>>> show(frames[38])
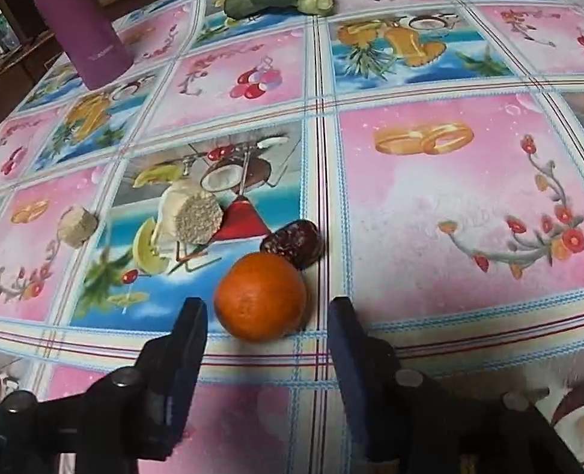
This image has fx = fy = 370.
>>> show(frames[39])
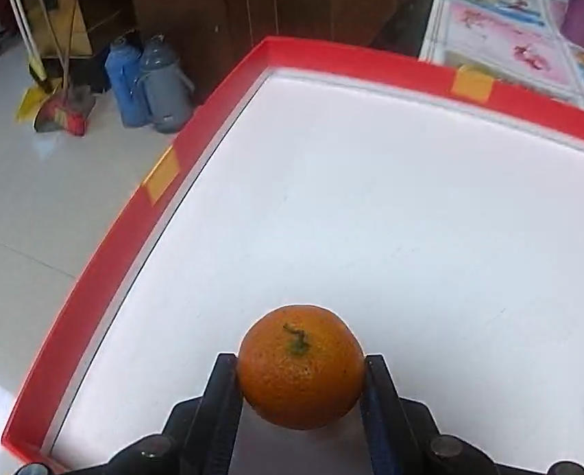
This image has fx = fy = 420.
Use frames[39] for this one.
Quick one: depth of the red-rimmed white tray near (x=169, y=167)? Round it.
18cm.
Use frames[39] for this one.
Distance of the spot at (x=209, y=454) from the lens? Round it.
7cm.
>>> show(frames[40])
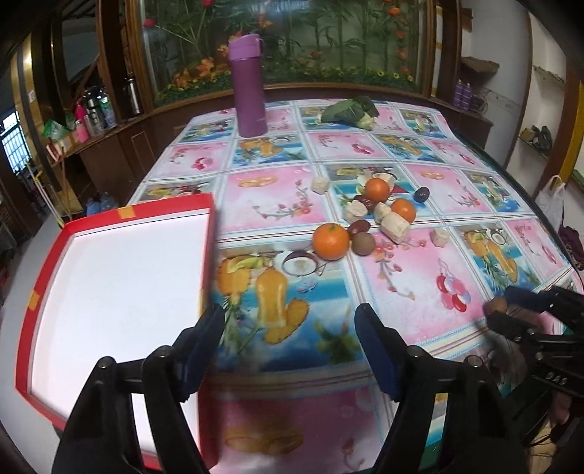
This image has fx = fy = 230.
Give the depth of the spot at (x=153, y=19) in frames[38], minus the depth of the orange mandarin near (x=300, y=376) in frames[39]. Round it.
31cm.
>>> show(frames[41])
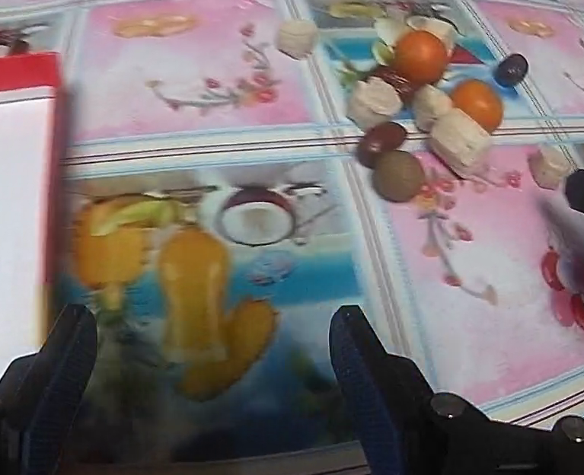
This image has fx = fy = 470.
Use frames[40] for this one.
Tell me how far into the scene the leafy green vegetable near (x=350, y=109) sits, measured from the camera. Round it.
43cm.
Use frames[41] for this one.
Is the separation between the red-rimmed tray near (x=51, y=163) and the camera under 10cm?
No.
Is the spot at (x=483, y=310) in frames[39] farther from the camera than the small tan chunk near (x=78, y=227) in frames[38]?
No.
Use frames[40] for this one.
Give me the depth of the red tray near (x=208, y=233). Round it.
20cm.
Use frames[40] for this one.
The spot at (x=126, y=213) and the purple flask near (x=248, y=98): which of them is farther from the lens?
The purple flask near (x=248, y=98).
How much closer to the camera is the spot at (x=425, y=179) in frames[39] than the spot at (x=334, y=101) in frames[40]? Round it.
31cm.
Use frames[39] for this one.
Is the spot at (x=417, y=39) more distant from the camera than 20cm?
Yes.
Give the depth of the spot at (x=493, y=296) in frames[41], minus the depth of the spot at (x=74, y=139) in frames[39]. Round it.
-141cm.
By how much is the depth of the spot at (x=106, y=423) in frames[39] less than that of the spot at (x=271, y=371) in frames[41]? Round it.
4cm.
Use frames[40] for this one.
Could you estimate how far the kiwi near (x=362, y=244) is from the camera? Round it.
20cm.
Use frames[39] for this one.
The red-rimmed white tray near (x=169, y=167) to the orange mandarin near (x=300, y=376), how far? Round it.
12cm.
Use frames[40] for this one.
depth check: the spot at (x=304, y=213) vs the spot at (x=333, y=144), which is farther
The spot at (x=333, y=144).
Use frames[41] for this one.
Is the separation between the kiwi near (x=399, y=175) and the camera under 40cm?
Yes.
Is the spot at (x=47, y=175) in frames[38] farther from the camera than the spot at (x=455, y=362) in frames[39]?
Yes.
